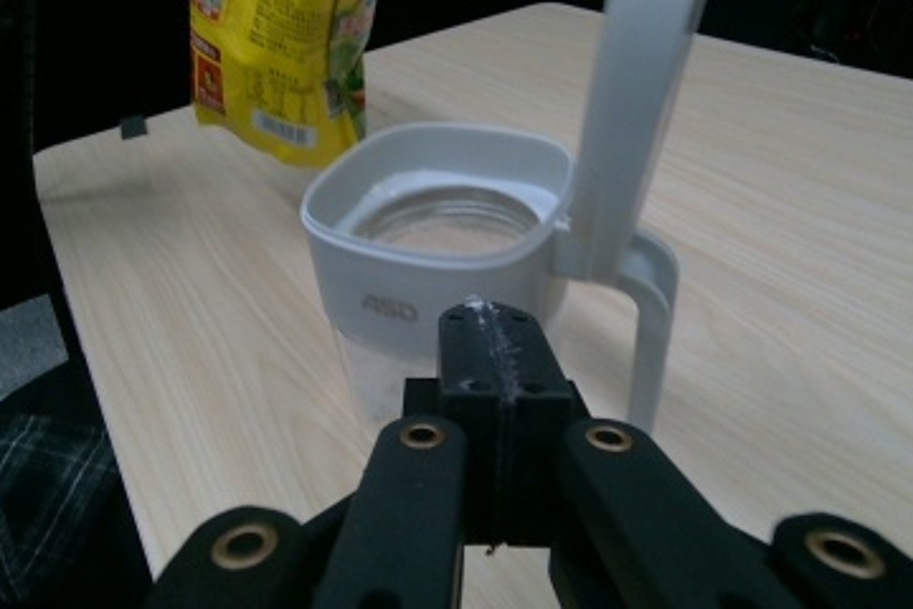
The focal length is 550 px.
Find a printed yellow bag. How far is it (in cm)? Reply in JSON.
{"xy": [277, 49], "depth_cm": 28.0}
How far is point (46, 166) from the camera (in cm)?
44.4
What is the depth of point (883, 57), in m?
1.353
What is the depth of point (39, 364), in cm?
120.6
